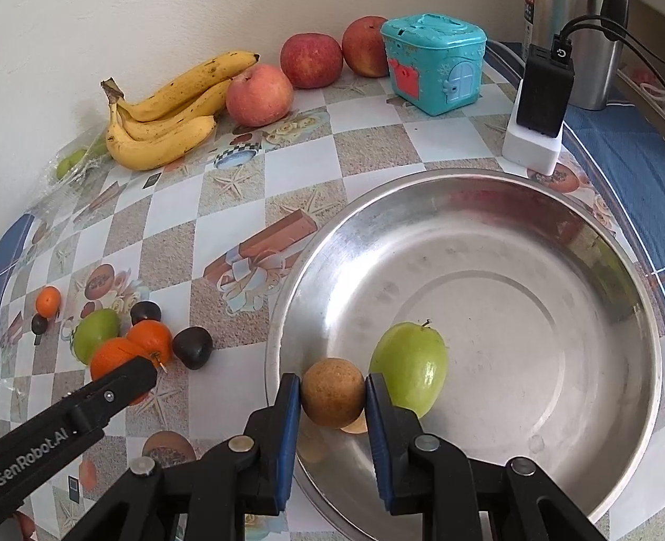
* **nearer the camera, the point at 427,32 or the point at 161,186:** point at 427,32
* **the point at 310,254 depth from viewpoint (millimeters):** 189
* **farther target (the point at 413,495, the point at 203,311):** point at 203,311
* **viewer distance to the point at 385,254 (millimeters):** 211
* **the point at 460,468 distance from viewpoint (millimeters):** 62
